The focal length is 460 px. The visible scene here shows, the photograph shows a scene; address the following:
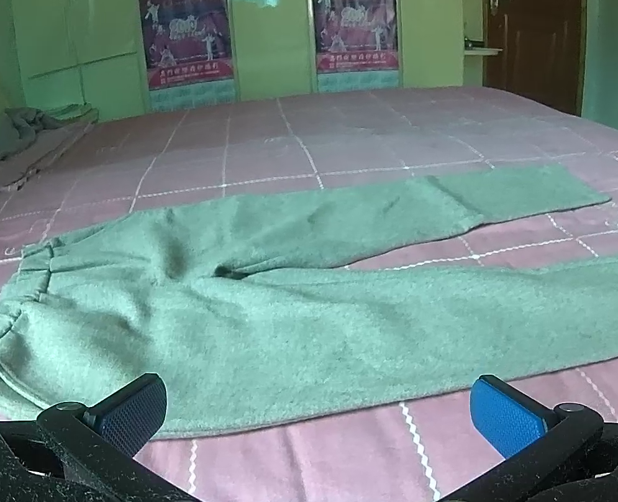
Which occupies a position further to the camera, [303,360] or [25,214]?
[25,214]

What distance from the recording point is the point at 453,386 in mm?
333

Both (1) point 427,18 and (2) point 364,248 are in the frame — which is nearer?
(2) point 364,248

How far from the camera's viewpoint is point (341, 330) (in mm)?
412

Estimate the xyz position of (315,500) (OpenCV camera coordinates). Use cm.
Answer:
(0.3, 15.4, 25.9)

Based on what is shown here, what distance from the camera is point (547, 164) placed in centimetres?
78.4

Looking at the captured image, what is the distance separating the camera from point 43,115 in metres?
1.327

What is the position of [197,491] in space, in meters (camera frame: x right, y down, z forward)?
(-0.073, 0.156, 0.270)

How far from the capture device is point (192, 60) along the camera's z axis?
6.232 feet

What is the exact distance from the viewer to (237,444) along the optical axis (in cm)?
30.5

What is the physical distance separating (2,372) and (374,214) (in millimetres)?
494

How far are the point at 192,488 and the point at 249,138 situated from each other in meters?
0.855

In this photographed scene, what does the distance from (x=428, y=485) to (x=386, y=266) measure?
287 millimetres

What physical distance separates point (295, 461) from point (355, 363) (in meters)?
0.106

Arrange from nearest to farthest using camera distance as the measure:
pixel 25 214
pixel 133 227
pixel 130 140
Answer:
pixel 133 227 → pixel 25 214 → pixel 130 140

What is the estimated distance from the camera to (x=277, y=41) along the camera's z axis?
192.1cm

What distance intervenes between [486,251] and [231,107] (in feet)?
3.615

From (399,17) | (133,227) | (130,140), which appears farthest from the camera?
(399,17)

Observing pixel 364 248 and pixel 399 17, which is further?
pixel 399 17

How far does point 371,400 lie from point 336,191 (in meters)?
0.430

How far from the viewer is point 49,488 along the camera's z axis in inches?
2.30

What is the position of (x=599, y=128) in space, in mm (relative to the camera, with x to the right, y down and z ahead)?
(730, -314, 984)

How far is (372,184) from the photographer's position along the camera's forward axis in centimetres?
72.2
